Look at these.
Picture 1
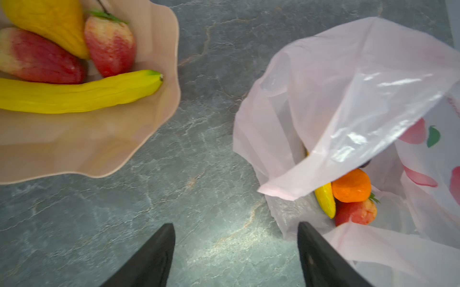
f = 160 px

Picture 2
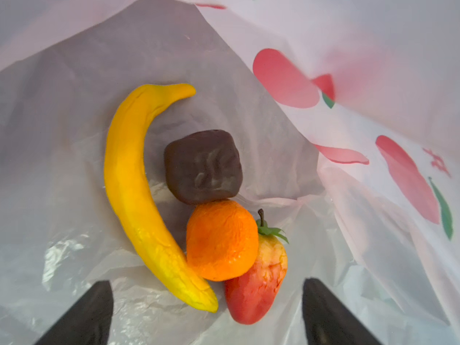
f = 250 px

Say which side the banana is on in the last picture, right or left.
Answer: Left
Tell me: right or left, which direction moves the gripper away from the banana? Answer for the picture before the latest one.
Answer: Left
